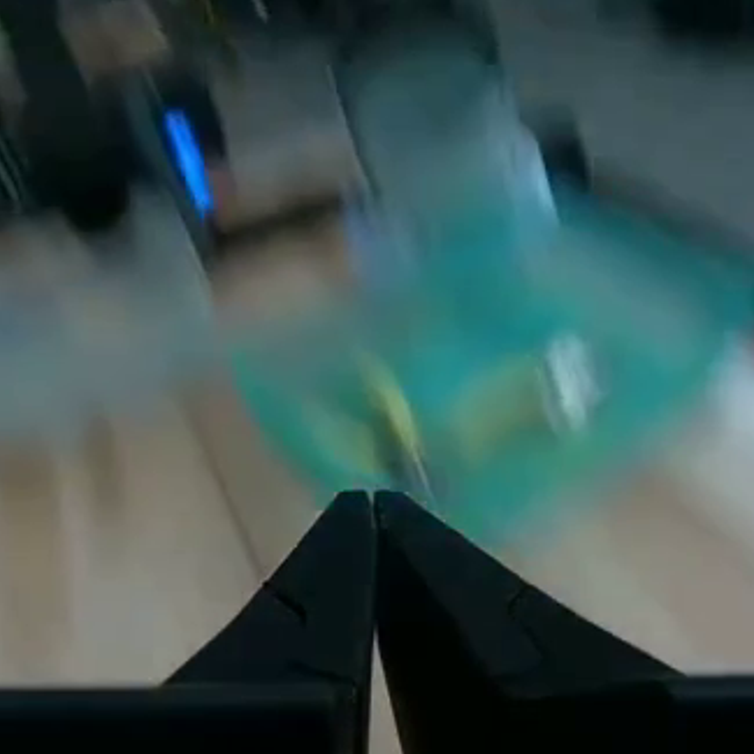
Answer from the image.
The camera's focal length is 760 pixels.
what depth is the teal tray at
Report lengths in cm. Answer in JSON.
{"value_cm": 49.7}
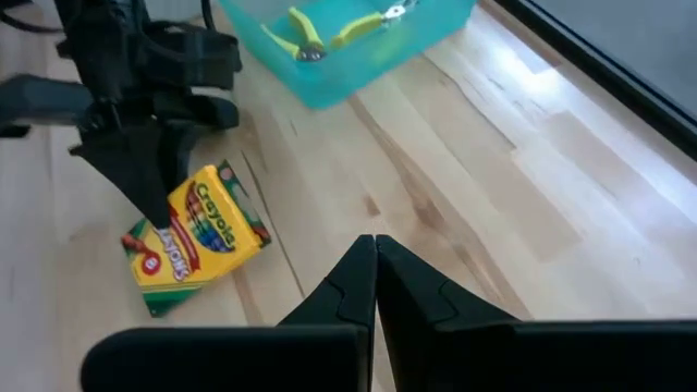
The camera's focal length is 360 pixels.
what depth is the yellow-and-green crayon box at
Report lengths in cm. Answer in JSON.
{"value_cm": 26.1}
